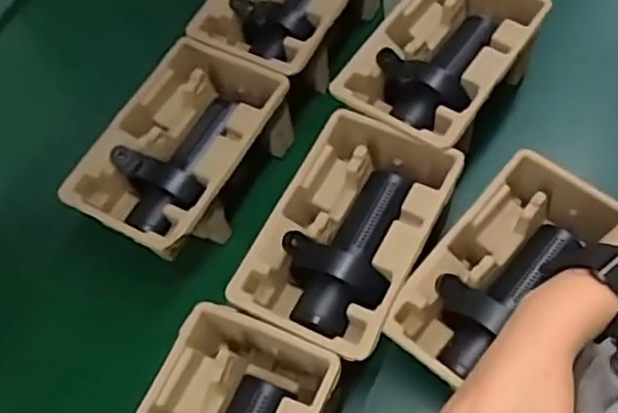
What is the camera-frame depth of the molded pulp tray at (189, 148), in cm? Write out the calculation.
Edges: (246, 59), (127, 237)
True size across the view ≈ 23.4 cm
Size in pixels = sqrt((246 - 127)^2 + (237 - 59)^2) = 214 px
Focal length ≈ 660 px
Depth = focal length * true size / size in pixels = 660 * 23.4 / 214 = 72.2 cm
